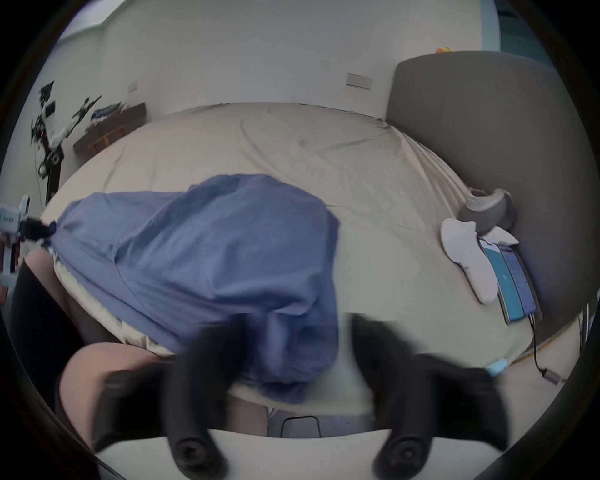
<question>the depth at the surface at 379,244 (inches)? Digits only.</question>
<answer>7.4</answer>
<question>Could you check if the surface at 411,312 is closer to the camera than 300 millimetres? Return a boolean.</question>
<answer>True</answer>
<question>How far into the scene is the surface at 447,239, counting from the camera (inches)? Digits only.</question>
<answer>7.6</answer>
